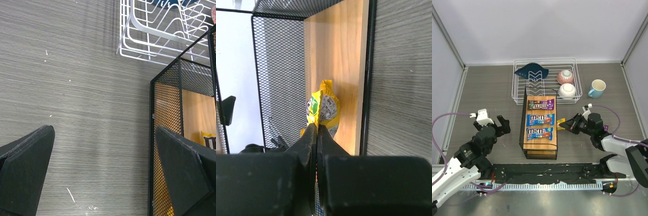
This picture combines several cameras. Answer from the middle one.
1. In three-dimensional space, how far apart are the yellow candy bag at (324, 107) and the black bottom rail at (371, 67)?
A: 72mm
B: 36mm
A
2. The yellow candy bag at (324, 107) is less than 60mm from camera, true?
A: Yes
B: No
B
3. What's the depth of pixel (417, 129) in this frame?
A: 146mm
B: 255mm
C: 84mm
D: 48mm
A
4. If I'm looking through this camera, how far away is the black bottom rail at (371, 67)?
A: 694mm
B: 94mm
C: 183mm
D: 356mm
C
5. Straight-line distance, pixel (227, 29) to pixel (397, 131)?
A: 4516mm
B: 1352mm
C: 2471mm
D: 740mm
D
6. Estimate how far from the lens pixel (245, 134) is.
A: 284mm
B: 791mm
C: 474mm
B
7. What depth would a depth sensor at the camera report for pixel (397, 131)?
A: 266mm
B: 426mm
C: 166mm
C
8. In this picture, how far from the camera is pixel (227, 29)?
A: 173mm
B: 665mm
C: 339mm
B
